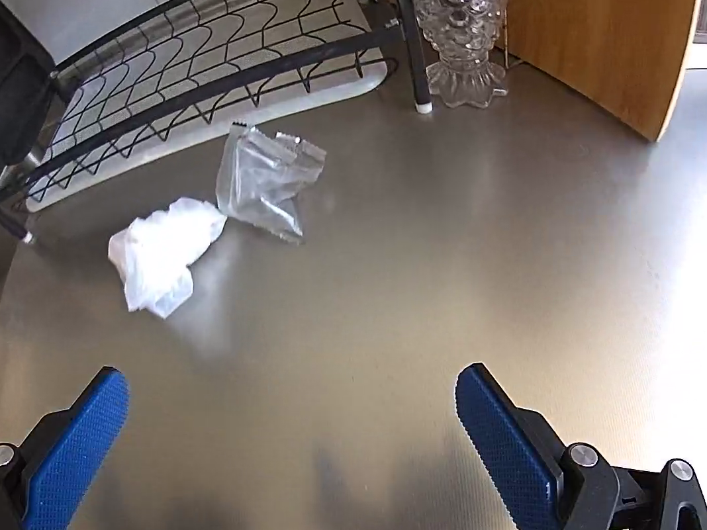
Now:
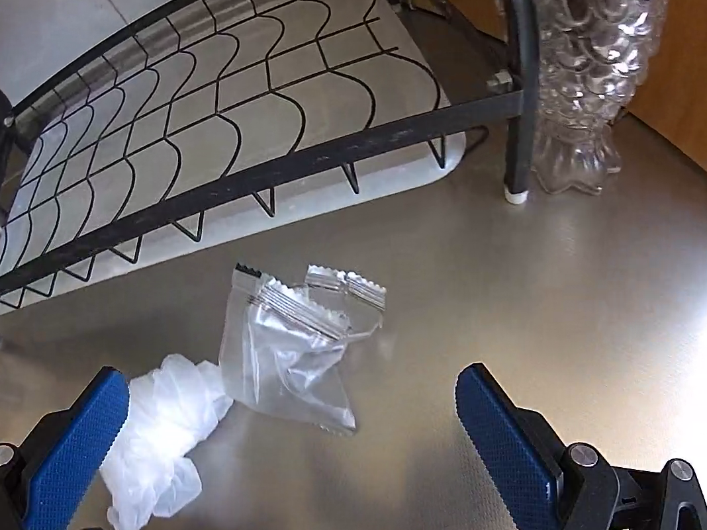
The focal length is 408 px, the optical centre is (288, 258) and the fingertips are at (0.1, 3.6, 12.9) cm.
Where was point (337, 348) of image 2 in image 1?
[293, 182]
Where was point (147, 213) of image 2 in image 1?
[177, 98]
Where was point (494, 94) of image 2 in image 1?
[385, 28]
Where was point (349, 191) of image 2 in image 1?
[304, 92]
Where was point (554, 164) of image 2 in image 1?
[451, 87]
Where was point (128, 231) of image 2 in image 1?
[163, 109]
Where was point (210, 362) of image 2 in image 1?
[209, 205]
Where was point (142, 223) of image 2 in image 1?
[174, 104]
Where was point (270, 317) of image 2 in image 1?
[250, 147]
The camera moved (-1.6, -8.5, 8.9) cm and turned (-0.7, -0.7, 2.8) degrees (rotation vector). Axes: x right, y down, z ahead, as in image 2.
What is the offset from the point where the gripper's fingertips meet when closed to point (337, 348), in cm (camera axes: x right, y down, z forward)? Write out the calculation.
Match in image 1: (293, 182)
Lens distortion: small
Corrected for the turn = (293, 182) rotated by (0.7, 0.7, -2.8) degrees = (294, 177)
Parallax in y = 177 - 348 = -171 px
Pixels from centre = 177 - 258 = -81 px
Depth = (focal length · move down - pixels from centre · move ahead) / parallax = (408 · (-8.5) - (-81) · 8.9) / (-171) = (-3468 - (-720.9)) / (-171) = -2747.1 / (-171) = 16.1 cm
Right of the camera ≈ 2.0 cm
Down from the camera ≈ 3.7 cm
Offset = (right, down, depth) - fingertips = (2.0, 3.7, 16.1) - (0.1, 3.6, 12.9) = (1.9, 0.1, 3.2) cm
Between the fingers? no
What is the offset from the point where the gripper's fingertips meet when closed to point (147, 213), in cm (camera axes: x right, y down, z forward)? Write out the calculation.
Match in image 1: (177, 98)
Lens distortion: too large to triangulate
Estimated depth ≈ 15.2 cm
Right of the camera ≈ -5.5 cm
Down from the camera ≈ -1.7 cm
Offset = (right, down, depth) - fingertips = (-5.5, -1.7, 15.2) - (0.1, 3.6, 12.9) = (-5.6, -5.3, 2.3) cm
Between the fingers? no
